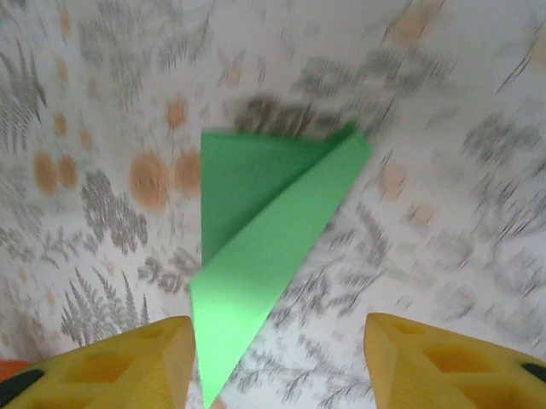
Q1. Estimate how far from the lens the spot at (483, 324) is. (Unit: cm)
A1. Around 13 centimetres.

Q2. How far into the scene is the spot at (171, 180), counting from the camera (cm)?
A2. Around 22 centimetres.

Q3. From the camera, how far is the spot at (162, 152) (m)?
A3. Around 0.22 metres.

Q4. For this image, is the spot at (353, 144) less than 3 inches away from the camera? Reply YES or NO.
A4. NO.

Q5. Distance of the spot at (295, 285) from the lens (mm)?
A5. Around 179 millimetres.

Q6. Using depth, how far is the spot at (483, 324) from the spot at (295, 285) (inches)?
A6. Around 3 inches.

